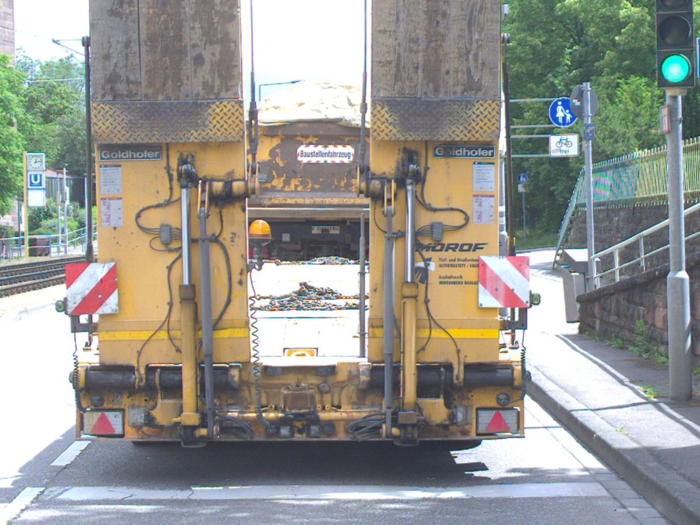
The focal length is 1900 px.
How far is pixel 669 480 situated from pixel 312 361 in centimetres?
207

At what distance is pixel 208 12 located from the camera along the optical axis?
997 centimetres

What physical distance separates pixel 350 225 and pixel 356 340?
38.7 ft

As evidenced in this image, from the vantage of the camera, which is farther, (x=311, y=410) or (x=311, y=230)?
(x=311, y=230)

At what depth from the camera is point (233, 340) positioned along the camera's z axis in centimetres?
1020

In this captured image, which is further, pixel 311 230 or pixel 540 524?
pixel 311 230

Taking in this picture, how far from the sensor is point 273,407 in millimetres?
10391

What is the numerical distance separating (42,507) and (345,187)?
11594mm

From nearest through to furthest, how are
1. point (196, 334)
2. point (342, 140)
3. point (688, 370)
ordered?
1. point (196, 334)
2. point (688, 370)
3. point (342, 140)

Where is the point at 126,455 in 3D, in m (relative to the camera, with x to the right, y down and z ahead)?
(-1.44, 1.23, 12.19)

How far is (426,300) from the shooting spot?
33.2ft

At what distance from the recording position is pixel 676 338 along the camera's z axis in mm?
17225

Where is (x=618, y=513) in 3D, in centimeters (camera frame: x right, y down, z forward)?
(138, 127, 973)

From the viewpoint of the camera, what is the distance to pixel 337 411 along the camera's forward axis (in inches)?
417

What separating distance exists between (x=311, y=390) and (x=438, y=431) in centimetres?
77

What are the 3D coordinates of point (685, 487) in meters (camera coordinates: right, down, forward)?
(1.73, 1.15, 9.82)

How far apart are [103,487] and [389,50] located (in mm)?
2928

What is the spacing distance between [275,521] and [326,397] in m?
1.13

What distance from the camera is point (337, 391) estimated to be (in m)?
10.4

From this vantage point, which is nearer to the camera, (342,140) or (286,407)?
(286,407)

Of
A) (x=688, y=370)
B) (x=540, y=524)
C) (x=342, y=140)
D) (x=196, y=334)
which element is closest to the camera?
(x=540, y=524)

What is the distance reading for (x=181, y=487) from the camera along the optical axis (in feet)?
34.7

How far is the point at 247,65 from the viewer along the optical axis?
9978mm
